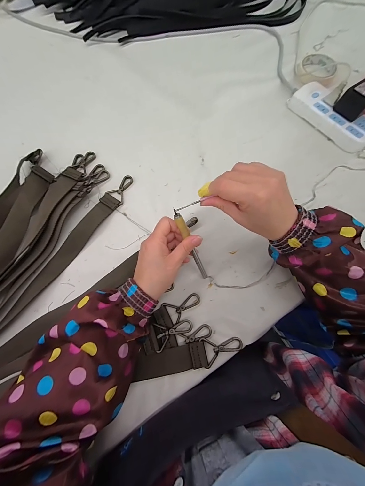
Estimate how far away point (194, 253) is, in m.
0.283
